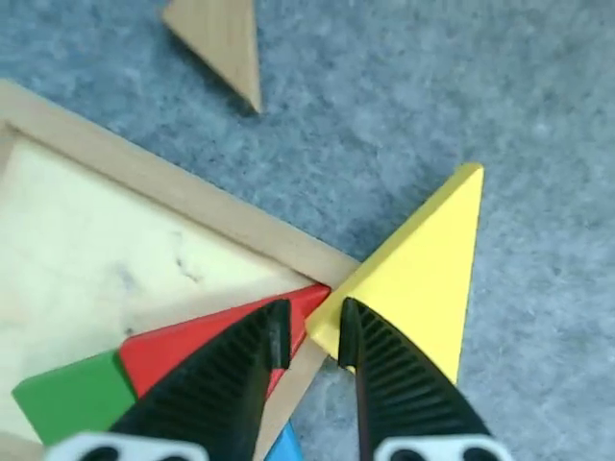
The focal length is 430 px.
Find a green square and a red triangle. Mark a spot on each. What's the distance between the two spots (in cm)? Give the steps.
Green square: pixel (86, 394), depth ≈ 13.3 cm
Red triangle: pixel (150, 354), depth ≈ 13.1 cm
Difference in the image plane ≈ 2.4 cm
Depth difference = 13.3 − 13.1 = 0.2 cm
Straight-line distance = √(difference in the image plane² + depth difference²) = √(2.4² + 0.2²) = 2.4 cm
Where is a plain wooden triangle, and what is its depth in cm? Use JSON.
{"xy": [216, 28], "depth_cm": 11.0}
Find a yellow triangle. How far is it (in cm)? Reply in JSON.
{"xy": [415, 279], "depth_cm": 12.3}
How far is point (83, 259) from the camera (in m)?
0.13
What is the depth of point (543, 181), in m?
0.13
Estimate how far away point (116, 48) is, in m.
0.12
